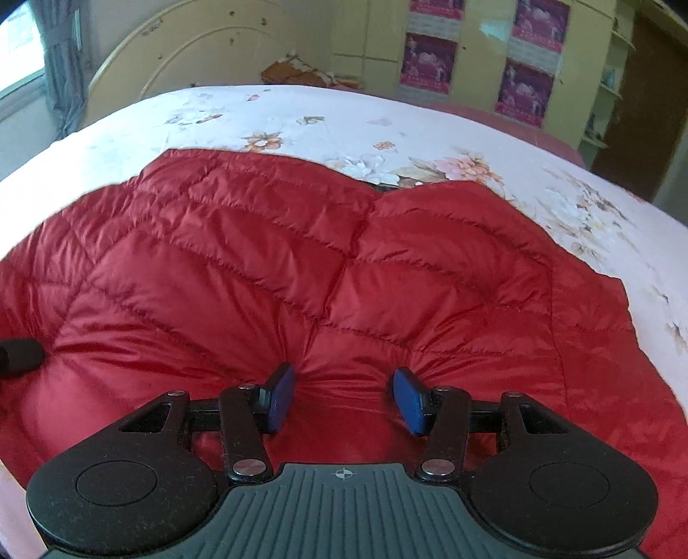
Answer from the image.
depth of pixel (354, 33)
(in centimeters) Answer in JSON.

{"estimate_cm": 182.5}

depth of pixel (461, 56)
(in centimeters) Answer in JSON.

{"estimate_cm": 170.2}

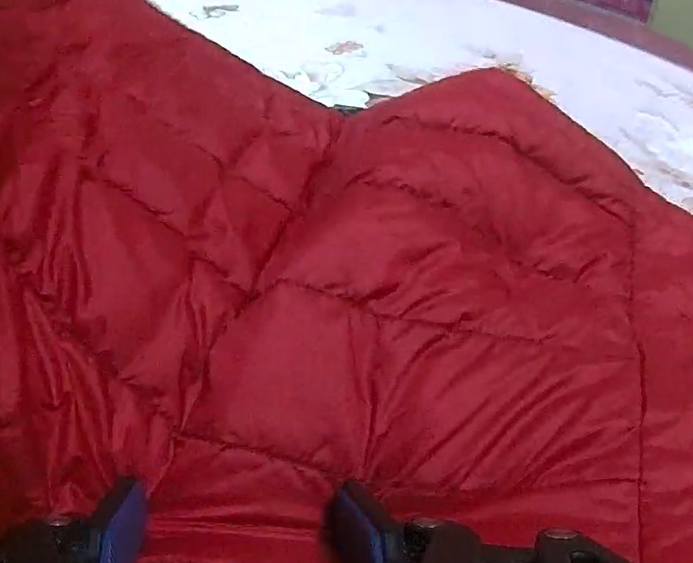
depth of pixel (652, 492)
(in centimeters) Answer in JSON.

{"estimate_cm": 14.6}

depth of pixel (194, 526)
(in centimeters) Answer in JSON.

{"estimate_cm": 12.1}

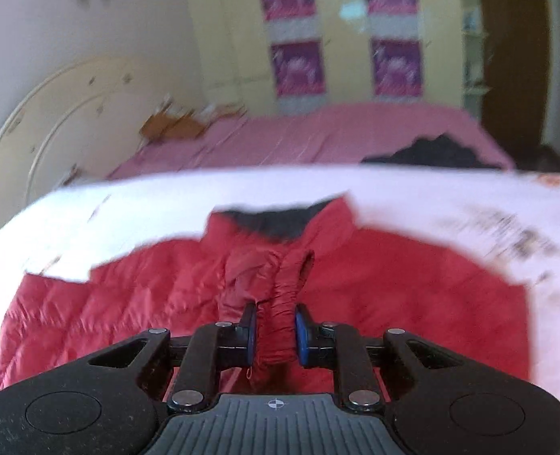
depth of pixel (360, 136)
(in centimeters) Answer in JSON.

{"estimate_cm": 128.8}

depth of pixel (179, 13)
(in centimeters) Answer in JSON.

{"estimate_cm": 172.5}

